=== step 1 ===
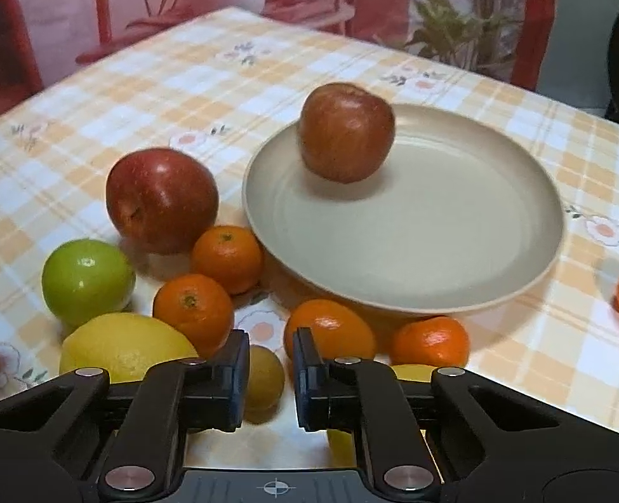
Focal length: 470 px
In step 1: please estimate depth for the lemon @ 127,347 6.5 inches.
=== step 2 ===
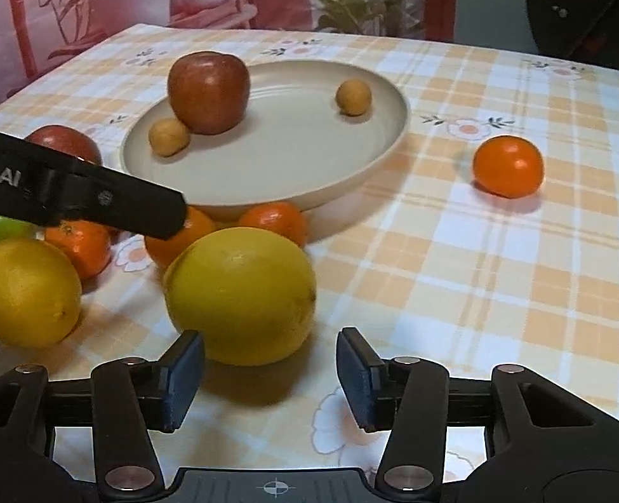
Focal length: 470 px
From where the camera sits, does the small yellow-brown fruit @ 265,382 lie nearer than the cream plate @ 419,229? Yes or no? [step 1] Yes.
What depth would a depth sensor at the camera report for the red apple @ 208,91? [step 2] 12.0 inches.
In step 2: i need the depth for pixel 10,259 7.4 inches.
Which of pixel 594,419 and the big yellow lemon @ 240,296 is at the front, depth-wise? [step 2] Pixel 594,419.
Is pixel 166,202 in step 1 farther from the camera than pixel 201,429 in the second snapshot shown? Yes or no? Yes.
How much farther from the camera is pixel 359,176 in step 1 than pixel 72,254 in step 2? 2.6 inches.
